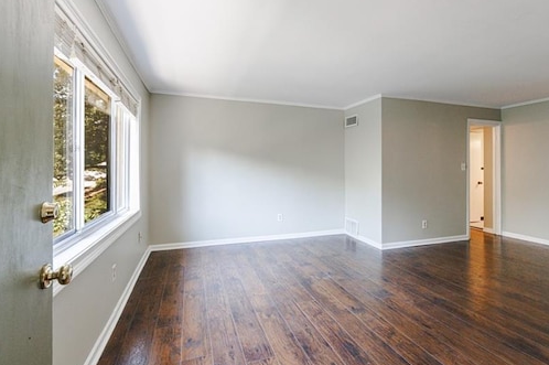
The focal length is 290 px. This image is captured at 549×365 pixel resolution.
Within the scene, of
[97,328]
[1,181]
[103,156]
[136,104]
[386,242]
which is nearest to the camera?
[1,181]

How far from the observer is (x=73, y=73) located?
73.9 inches

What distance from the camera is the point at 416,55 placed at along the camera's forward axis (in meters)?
2.69

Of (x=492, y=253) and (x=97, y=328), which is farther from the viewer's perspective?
(x=492, y=253)

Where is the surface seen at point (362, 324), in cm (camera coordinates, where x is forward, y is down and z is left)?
(226, 109, -69)

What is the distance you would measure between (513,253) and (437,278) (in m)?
1.80

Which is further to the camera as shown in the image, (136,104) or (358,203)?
(358,203)

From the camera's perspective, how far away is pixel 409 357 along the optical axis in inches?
73.0

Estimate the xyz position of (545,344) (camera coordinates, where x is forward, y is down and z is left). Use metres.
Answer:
(1.91, 1.10, -1.85)

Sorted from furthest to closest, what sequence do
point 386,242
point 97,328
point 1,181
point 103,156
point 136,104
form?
point 386,242 → point 136,104 → point 103,156 → point 97,328 → point 1,181

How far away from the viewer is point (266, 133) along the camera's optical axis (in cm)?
478

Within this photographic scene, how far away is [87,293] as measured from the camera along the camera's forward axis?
1839 mm

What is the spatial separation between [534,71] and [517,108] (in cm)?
204

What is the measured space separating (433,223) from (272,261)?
271 centimetres

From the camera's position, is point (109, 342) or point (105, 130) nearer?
point (109, 342)

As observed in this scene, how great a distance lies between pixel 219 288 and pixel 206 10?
2487mm

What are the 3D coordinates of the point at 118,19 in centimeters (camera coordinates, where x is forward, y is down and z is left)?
(220, -123, 117)

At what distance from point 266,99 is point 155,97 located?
65.0 inches

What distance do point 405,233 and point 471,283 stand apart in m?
1.46

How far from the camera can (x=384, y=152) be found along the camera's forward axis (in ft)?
13.8

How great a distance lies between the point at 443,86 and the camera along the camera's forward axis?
12.1ft

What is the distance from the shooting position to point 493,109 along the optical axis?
484 cm

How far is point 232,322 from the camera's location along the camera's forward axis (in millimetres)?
2365
